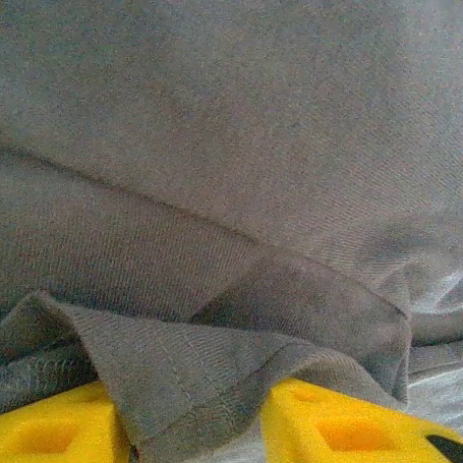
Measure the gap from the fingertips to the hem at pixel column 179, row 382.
0.6 in.

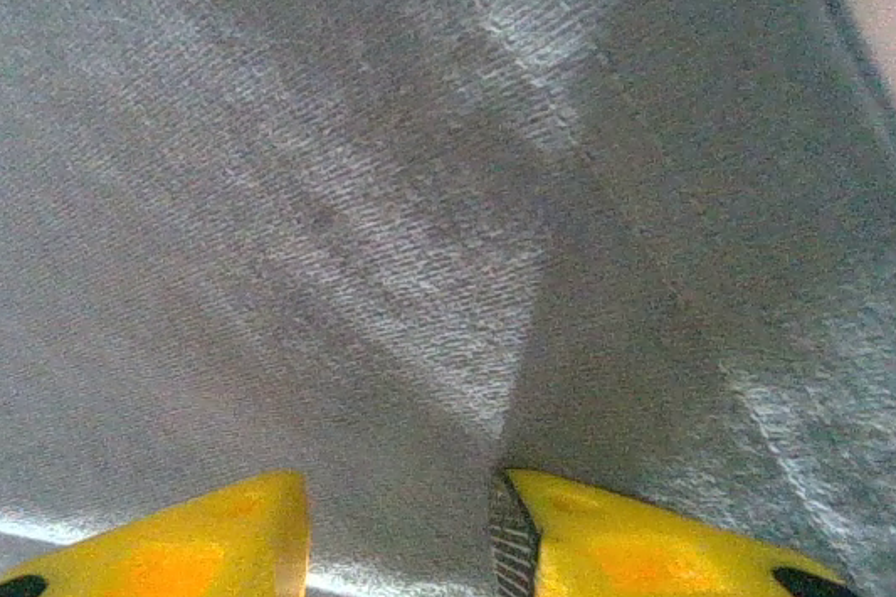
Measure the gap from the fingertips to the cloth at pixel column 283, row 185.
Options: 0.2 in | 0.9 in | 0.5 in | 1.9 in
1.9 in

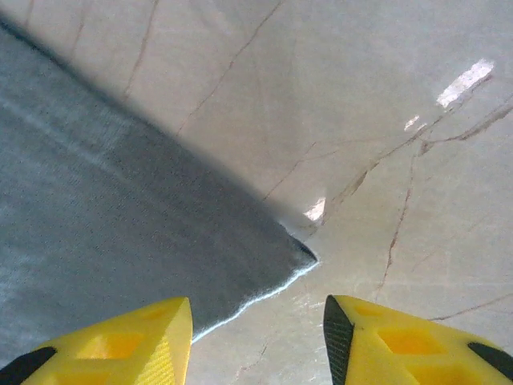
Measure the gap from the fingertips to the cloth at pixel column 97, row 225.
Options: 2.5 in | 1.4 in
2.5 in

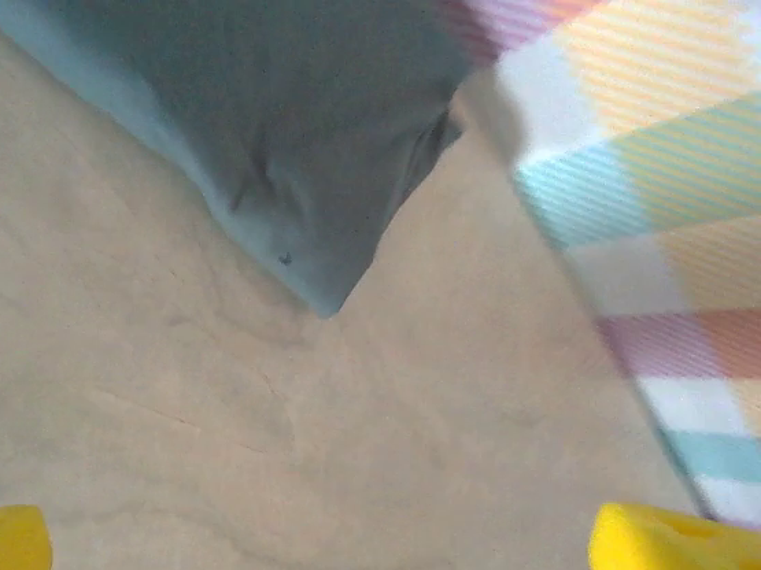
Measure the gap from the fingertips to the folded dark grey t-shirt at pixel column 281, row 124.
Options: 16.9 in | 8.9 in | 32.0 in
8.9 in

